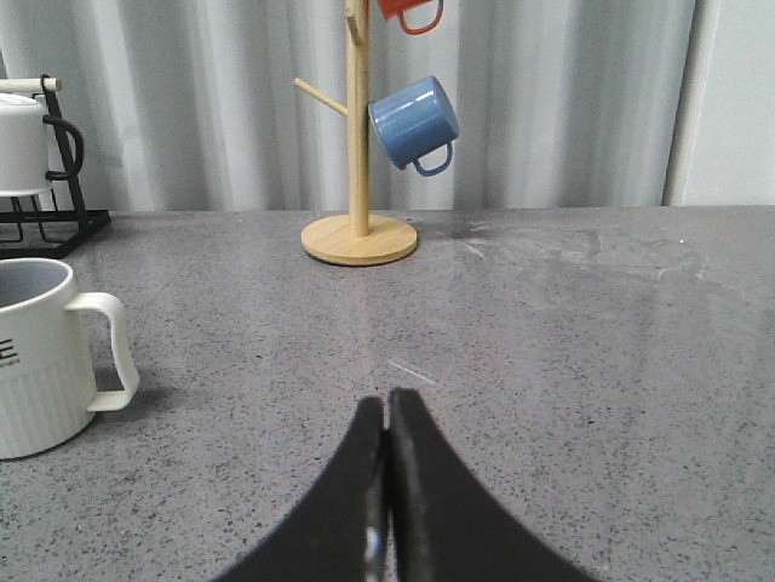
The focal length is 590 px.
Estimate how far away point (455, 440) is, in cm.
35.3
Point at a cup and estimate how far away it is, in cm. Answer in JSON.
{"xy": [36, 365], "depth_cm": 33.1}
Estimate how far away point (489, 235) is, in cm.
66.8
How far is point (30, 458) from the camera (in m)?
0.346
